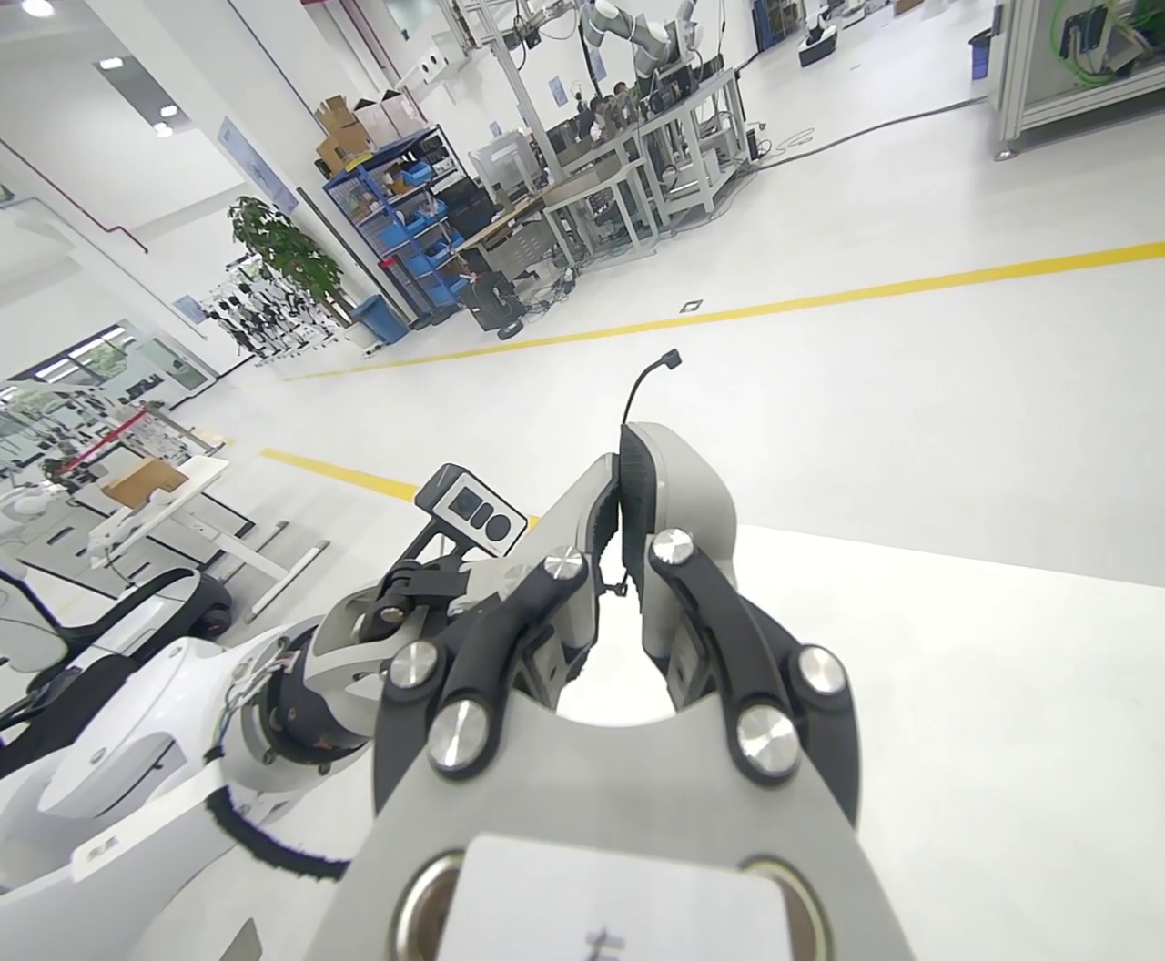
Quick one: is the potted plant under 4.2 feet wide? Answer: yes
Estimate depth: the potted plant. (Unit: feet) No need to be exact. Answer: 14 feet
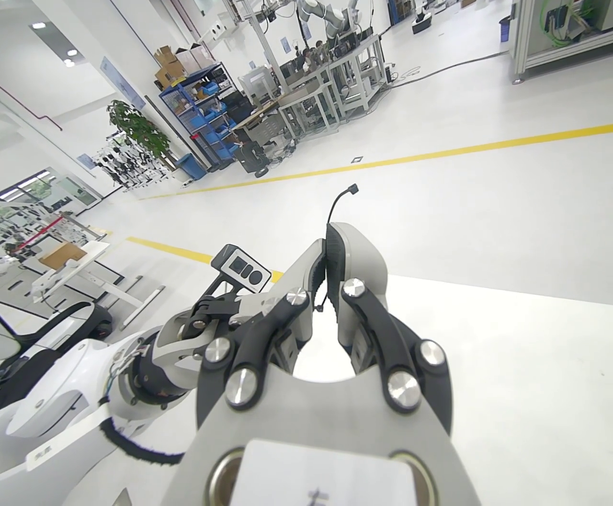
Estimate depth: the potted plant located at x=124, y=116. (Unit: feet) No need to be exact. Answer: 13 feet
